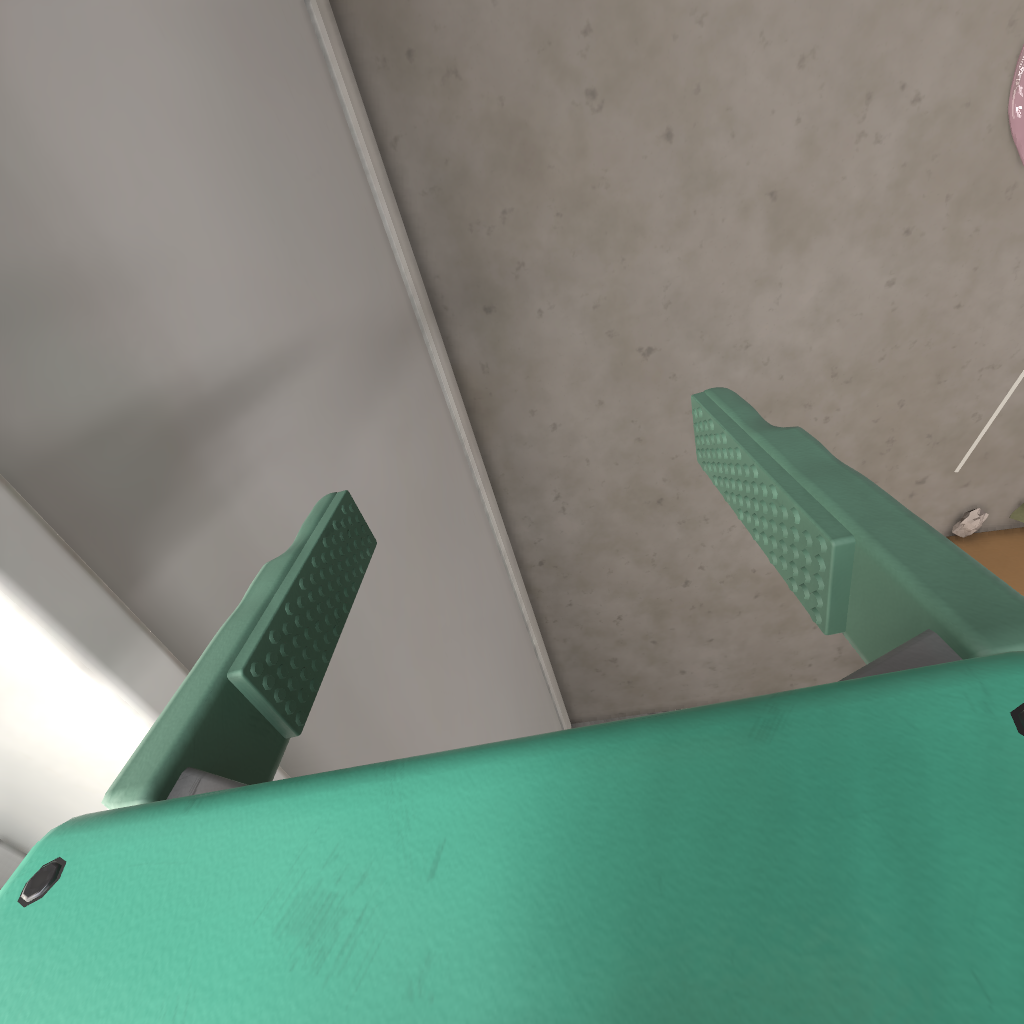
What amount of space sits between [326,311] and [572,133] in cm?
62.8

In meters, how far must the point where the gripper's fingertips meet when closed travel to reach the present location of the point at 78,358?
0.274

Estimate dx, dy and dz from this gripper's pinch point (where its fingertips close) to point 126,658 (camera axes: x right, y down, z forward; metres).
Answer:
(-0.157, 0.070, 0.045)

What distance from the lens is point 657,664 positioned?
5.330 ft

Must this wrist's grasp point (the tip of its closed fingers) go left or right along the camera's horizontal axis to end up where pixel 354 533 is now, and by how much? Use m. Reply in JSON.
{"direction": "left", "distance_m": 0.051}

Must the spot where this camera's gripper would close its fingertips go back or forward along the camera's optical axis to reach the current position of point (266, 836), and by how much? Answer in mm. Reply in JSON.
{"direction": "back", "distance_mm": 99}

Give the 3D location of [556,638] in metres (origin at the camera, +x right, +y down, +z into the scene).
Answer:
(0.147, 0.417, 1.566)

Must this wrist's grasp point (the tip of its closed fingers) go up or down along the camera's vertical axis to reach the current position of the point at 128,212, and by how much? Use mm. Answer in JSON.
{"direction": "up", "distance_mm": 186}

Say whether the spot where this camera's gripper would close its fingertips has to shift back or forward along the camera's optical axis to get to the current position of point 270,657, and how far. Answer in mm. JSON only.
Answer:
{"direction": "back", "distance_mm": 49}

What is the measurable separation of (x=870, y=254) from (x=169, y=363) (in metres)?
1.211

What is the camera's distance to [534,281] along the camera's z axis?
990 mm

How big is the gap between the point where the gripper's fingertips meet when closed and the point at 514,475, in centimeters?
109.7

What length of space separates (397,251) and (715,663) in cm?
153.4

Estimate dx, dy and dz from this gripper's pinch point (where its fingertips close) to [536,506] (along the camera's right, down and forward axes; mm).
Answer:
(64, -4, 1144)

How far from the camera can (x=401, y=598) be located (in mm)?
599

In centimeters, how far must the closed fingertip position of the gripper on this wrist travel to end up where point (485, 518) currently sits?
102.8

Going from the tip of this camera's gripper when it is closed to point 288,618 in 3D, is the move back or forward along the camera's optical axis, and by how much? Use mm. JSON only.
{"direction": "back", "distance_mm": 39}

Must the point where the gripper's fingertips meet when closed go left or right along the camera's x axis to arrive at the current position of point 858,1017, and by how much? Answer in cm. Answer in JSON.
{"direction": "right", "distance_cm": 1.8}

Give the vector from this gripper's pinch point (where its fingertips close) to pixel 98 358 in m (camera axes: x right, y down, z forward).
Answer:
(-0.237, -0.076, 0.124)

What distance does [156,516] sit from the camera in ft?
0.936
